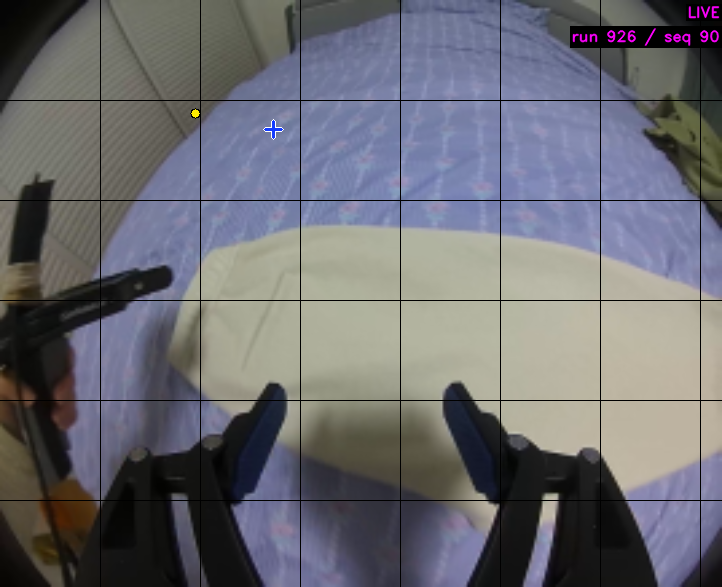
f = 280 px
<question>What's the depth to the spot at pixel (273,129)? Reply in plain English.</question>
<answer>Its depth is about 19.2 inches.</answer>
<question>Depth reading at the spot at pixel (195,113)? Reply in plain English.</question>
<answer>Approximately 40.3 inches.</answer>
